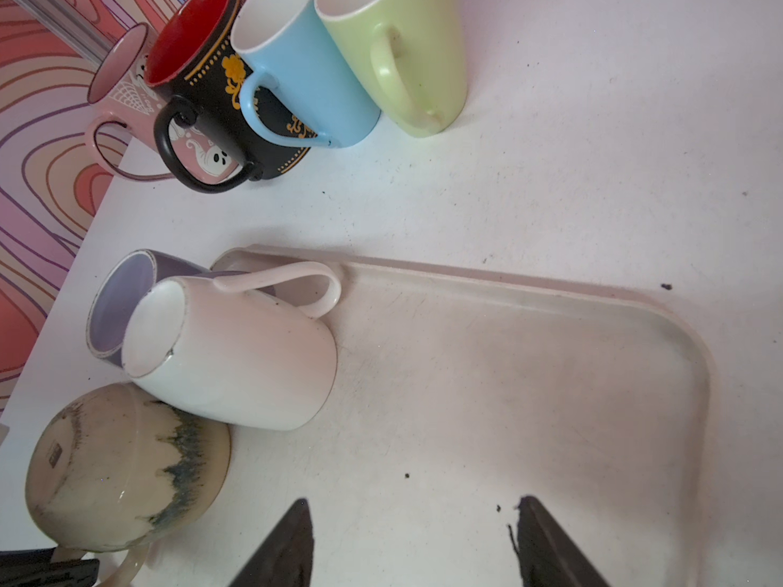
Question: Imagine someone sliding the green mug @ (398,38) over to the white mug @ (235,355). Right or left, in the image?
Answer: left

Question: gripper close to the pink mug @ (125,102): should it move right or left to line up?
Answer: left

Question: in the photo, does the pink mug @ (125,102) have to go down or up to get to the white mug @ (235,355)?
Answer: down

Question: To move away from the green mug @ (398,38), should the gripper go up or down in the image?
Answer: down

